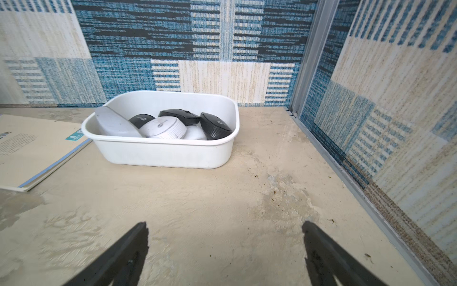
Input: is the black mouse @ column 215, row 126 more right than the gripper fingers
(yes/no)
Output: no
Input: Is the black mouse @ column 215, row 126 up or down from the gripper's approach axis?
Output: down
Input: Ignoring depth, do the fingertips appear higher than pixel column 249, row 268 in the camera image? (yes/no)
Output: yes
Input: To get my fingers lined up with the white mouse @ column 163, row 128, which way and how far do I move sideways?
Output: left: 4.1 in
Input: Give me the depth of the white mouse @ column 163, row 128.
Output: 10.3 in
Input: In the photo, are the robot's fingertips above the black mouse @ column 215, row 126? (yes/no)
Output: no
